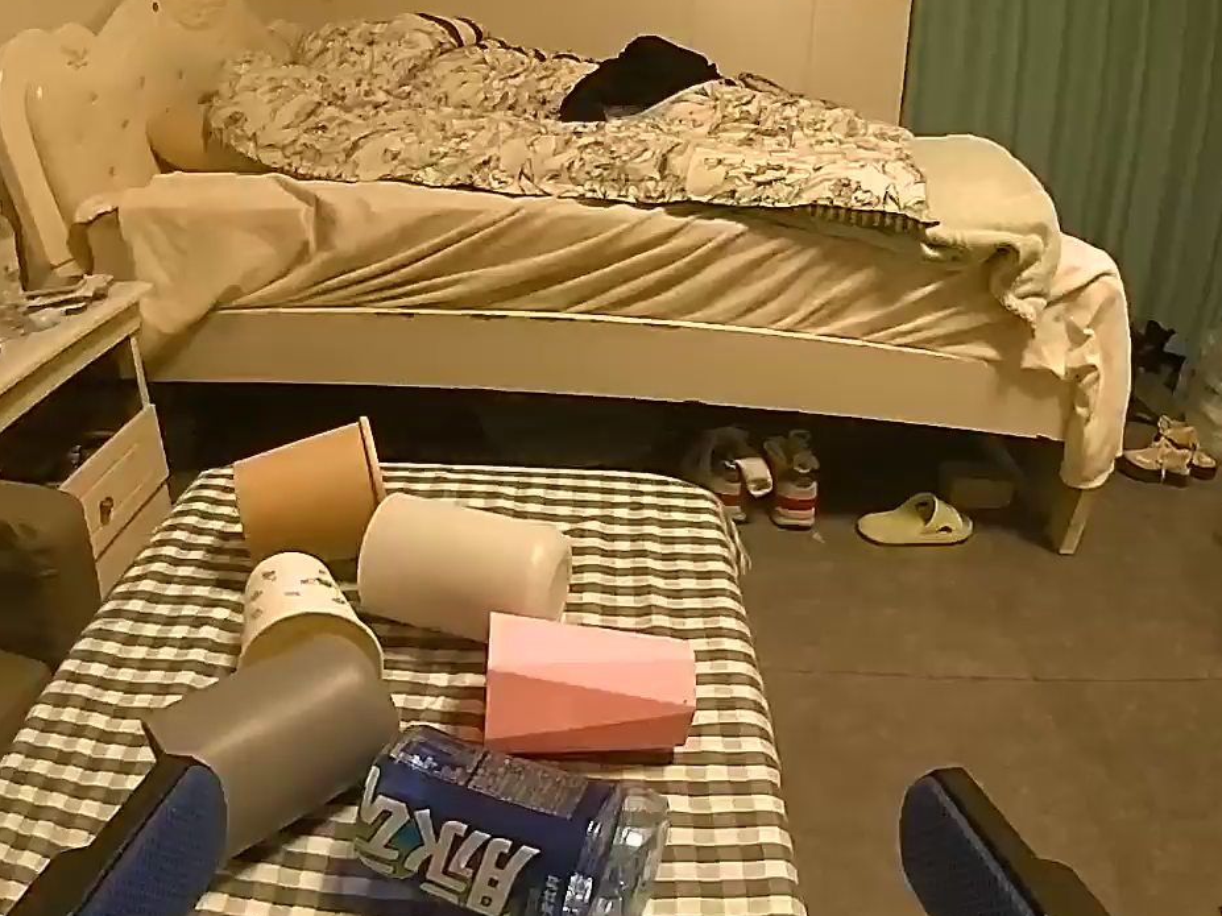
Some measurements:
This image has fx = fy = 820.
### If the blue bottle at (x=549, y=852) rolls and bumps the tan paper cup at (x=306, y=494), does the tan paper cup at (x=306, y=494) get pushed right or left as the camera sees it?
Left.

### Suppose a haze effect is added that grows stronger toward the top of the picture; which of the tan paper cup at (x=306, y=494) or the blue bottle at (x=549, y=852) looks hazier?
The tan paper cup.

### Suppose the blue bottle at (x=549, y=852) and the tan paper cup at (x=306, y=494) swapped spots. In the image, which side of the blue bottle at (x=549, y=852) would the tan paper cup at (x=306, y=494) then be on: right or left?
Right.

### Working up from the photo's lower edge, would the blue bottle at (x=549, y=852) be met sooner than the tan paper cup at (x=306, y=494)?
Yes.

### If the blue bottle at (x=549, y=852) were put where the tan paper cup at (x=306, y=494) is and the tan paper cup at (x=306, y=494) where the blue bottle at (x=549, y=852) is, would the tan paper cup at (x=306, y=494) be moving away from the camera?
No.

